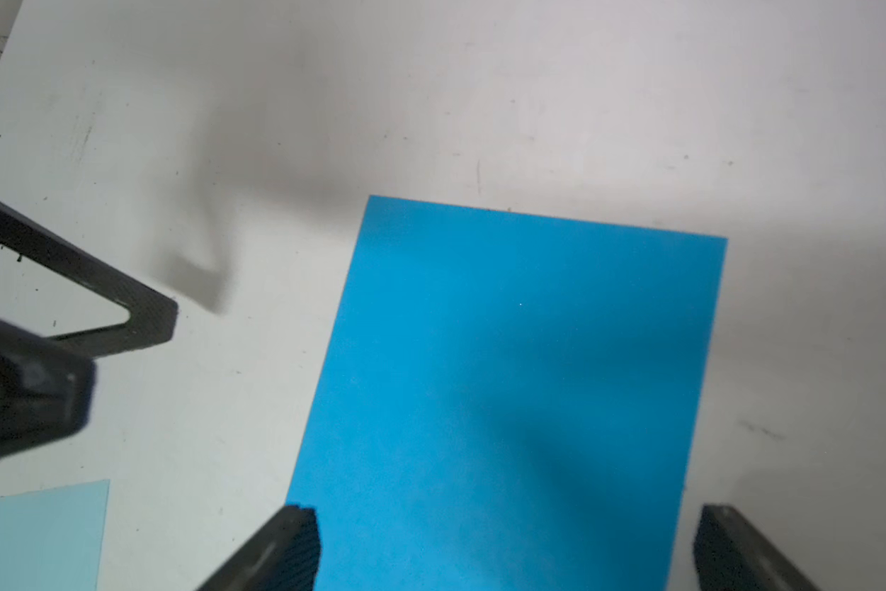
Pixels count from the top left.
**Question:** How far ahead along the tool axis is the bright blue paper at (490, 471) from the TCP? [centimetres]
**Answer:** 2.7 cm

**Question:** How far do the fingertips need to slide left or right to match up with the bright blue paper at (490, 471)? [centimetres]
**Answer:** Left by 0.3 cm

